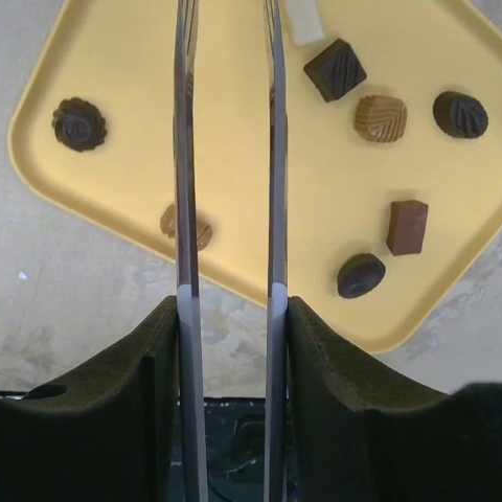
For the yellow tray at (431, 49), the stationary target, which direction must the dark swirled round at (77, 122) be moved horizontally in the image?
Right
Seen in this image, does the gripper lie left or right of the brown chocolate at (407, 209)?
Left
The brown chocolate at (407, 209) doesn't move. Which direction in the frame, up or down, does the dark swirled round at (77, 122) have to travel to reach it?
Down
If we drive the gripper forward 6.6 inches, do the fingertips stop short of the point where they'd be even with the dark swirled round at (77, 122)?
Nope
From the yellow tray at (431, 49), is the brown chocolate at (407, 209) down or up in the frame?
Down
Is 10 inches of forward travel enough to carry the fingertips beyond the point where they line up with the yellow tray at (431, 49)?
Yep
